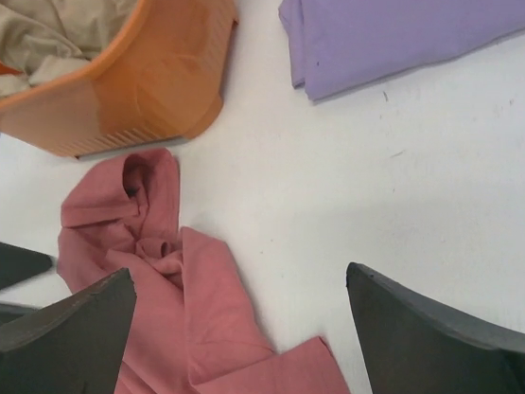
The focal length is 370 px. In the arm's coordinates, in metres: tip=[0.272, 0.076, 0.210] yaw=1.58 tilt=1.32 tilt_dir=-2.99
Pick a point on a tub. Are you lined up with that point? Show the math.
Tub: at (130, 82)
Spot straight below the gripper: (362, 331)
Offset right in the image: about -0.169 m
Offset up in the image: about 0.241 m
Image right, in the arm's axes = (cos(yaw), sin(yaw)) = (cos(1.58), sin(1.58)) = (-0.009, 1.000)
Image up, in the arm's axes = (-sin(yaw), cos(yaw)) = (-1.000, -0.009)
Move = offset right * image right + offset up * image up = -0.169 * (-0.009, 1.000) + 0.241 * (-1.000, -0.009) = (-0.239, -0.171) m
New position = tip + move = (0.272, 0.076) + (-0.239, -0.171) = (0.033, -0.095) m
Length of the move = sqrt((-0.239)^2 + (-0.171)^2) = 0.294 m
Lined up (within 0.02 m)? 0.294 >= 0.02, so no
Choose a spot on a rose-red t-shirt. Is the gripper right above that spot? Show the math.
Rose-red t-shirt: at (196, 338)
Spot straight below the gripper: (362, 331)
Offset right in the image: about -0.154 m
Offset up in the image: about 0.000 m
Image right, in the arm's axes = (cos(yaw), sin(yaw)) = (cos(1.58), sin(1.58)) = (-0.009, 1.000)
Image up, in the arm's axes = (-sin(yaw), cos(yaw)) = (-1.000, -0.009)
Move = offset right * image right + offset up * image up = -0.154 * (-0.009, 1.000) + 0.000 * (-1.000, -0.009) = (0.001, -0.154) m
New position = tip + move = (0.272, 0.076) + (0.001, -0.154) = (0.273, -0.078) m
Length of the move = sqrt(0.001^2 + (-0.154)^2) = 0.154 m
Lined up (within 0.02 m)? 0.154 >= 0.02, so no
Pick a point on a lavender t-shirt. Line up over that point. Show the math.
Lavender t-shirt: at (394, 35)
Spot straight below the gripper: (362, 331)
Offset right in the image: about 0.075 m
Offset up in the image: about 0.281 m
Image right, in the arm's axes = (cos(yaw), sin(yaw)) = (cos(1.58), sin(1.58)) = (-0.009, 1.000)
Image up, in the arm's axes = (-sin(yaw), cos(yaw)) = (-1.000, -0.009)
Move = offset right * image right + offset up * image up = 0.075 * (-0.009, 1.000) + 0.281 * (-1.000, -0.009) = (-0.282, 0.072) m
New position = tip + move = (0.272, 0.076) + (-0.282, 0.072) = (-0.010, 0.148) m
Length of the move = sqrt((-0.282)^2 + 0.072^2) = 0.291 m
Already lined up (within 0.02 m)? 0.291 >= 0.02, so no
